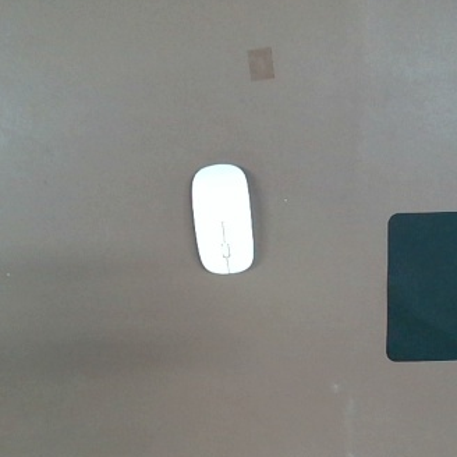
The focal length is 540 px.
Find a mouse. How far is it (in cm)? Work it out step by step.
Position in the image: (223, 219)
Endpoints: (216, 164), (228, 273)
Size in pixels = √((228 − 216)² + (273 − 164)²) = 110 px
Physical size ≈ 11.3 cm
Distance = focal length × physical size / size in pixels = 540 × 11.3 / 110 = 55.5 cm
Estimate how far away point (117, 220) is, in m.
0.569
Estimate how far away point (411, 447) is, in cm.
61.1
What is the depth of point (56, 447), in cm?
62.0
